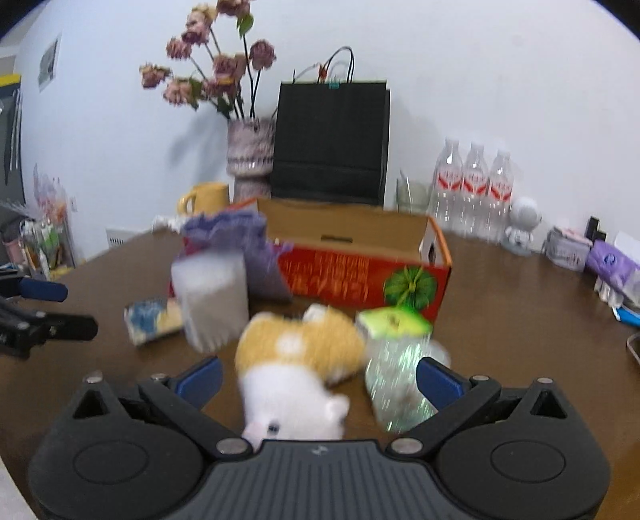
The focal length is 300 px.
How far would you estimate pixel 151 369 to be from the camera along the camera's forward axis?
23.5cm

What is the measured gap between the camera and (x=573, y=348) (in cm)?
27.5

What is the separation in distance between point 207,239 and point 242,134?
0.501 m

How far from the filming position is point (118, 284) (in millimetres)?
371

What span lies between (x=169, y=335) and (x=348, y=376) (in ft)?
0.609

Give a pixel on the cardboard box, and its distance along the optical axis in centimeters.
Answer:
(360, 272), 31.3 centimeters

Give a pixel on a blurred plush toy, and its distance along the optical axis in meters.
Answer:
(298,360), 0.191 meters

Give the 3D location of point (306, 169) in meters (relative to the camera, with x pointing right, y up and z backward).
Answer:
(-0.032, 0.264, -0.625)

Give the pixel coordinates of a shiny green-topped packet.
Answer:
(396, 368)

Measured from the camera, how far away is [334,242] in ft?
1.755

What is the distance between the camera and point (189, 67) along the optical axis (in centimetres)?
67.3

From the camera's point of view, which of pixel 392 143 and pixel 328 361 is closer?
pixel 328 361

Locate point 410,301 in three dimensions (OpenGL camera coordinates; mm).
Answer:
(97, -14, -314)

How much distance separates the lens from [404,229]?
19.63 inches

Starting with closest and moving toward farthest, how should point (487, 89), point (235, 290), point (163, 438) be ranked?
point (163, 438), point (235, 290), point (487, 89)

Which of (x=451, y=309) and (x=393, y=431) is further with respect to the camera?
(x=451, y=309)

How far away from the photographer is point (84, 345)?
9.75 inches

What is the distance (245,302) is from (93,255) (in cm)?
154.4

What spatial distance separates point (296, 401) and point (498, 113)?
0.725 metres

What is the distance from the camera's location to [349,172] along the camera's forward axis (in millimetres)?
596
